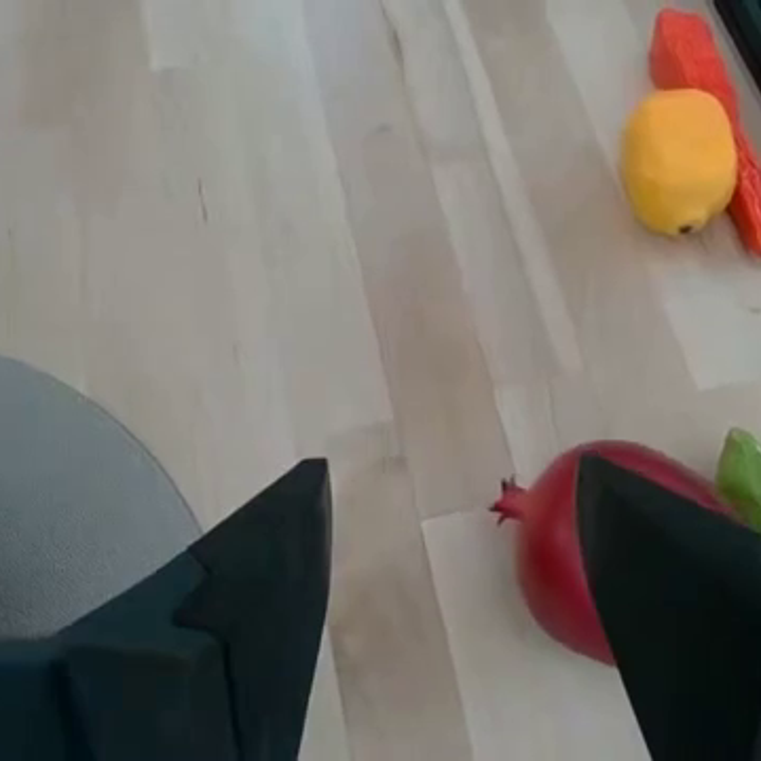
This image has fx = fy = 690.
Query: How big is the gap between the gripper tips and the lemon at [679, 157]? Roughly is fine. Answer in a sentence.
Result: That's about 274 mm.
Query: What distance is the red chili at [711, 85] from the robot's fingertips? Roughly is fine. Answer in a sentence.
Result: I'd put it at 332 mm.
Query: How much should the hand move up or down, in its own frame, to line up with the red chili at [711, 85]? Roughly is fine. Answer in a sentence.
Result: It's 74 mm up in the gripper's frame.
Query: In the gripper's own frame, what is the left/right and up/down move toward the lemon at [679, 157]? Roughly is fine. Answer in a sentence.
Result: It's 125 mm right and 40 mm up in the gripper's frame.
